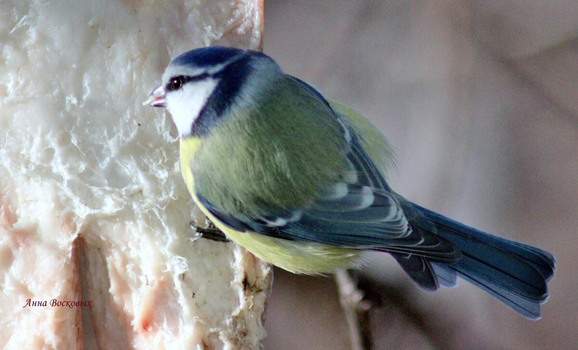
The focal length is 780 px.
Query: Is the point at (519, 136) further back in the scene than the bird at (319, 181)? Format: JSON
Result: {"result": true}
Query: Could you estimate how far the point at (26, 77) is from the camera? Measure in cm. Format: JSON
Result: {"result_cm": 18.7}
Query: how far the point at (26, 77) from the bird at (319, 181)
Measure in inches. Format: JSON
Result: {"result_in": 2.9}
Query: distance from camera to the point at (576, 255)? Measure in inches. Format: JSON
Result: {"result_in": 10.1}
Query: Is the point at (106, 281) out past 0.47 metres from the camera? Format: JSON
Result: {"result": false}
